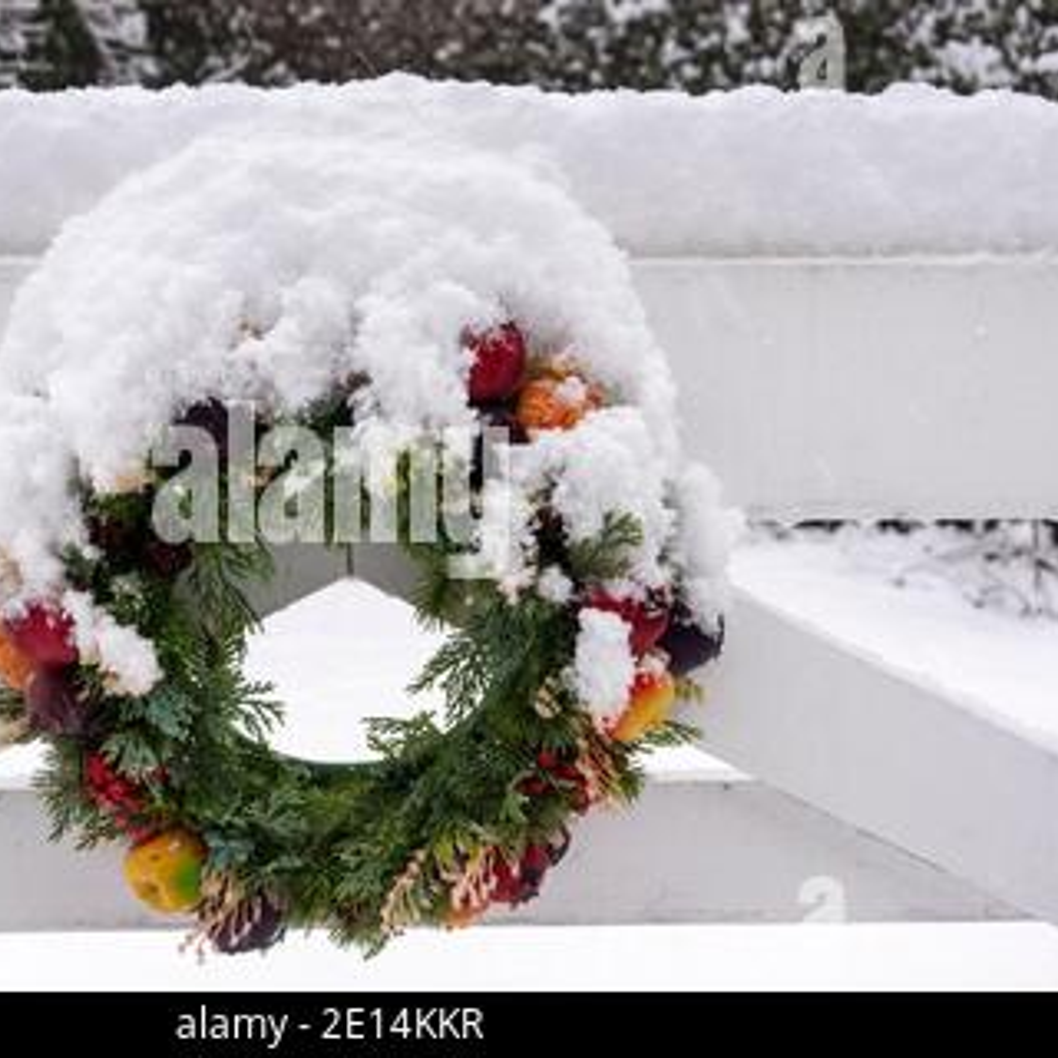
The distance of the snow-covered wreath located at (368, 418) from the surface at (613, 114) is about 26 centimeters.
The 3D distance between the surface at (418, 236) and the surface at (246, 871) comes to 34 centimeters.
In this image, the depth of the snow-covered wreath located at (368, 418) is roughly 128 centimeters.
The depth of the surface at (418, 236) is 132 centimeters.
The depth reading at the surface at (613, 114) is 142 centimeters.
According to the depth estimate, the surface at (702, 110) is 143 centimeters from the camera.
